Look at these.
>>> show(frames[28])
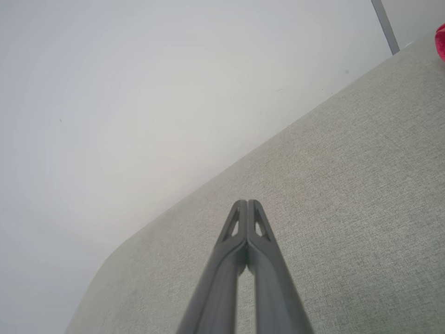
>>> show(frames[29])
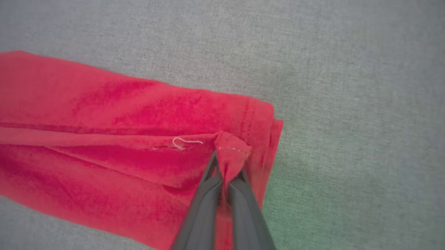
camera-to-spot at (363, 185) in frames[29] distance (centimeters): 12.0
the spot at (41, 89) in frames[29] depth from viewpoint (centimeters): 14.5
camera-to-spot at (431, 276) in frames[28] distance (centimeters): 12.7
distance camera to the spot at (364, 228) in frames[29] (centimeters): 11.5
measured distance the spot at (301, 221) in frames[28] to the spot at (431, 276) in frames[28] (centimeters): 11.5
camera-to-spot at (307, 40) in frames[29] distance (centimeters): 14.7
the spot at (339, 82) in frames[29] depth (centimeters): 13.6
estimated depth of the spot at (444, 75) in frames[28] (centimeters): 23.0
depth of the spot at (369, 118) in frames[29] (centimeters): 12.9
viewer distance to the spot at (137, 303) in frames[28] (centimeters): 35.1
